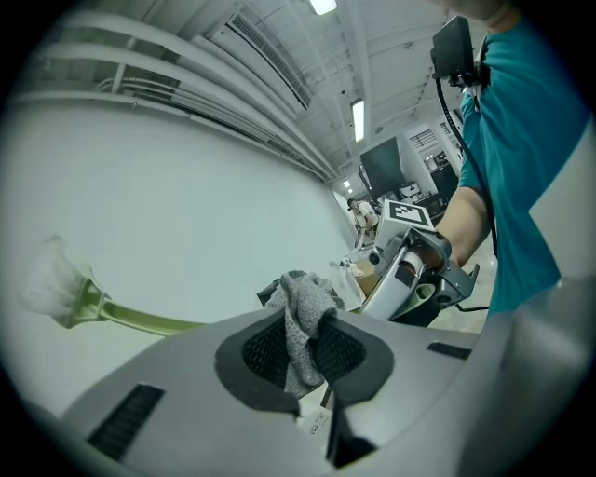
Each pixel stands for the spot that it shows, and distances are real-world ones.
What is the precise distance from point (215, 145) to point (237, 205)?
60.3 centimetres

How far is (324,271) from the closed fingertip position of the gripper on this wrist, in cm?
158.1

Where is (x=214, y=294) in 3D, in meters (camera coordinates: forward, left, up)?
(0.572, 0.382, -0.265)

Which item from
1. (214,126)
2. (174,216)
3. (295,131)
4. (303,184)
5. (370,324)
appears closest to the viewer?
(370,324)

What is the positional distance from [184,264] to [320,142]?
2.880 metres

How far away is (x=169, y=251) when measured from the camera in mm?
479

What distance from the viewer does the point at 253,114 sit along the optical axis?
1.019m

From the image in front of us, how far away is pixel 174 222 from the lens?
0.538 metres

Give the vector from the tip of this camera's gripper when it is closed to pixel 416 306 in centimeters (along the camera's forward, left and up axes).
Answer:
(0.3, -11.9, -1.9)

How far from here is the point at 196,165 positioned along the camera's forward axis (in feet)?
2.454

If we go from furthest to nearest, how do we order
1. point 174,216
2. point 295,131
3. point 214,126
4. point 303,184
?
point 303,184 > point 295,131 > point 214,126 > point 174,216

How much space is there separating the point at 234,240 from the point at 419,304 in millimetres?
854

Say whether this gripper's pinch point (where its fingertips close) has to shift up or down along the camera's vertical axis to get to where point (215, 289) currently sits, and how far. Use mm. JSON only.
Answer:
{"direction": "down", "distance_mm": 189}

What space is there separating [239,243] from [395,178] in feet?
15.402

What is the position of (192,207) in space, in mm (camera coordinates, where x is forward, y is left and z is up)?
(643, 560, 164)

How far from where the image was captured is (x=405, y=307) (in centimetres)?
11.3

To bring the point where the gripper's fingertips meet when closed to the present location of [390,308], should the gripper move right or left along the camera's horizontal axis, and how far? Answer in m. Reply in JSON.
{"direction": "right", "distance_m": 0.072}

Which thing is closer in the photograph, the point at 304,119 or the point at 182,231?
the point at 182,231

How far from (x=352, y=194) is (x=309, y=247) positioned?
13.281 ft

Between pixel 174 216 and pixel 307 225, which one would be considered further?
pixel 307 225

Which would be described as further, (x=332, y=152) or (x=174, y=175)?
(x=332, y=152)

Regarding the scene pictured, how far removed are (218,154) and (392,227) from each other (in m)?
1.289

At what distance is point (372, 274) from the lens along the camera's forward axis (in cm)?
133.2

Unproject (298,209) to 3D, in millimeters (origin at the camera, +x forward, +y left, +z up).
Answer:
(1744, -19, 362)

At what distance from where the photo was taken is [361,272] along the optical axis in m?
1.434

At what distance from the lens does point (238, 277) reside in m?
0.723

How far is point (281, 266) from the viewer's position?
1055 mm
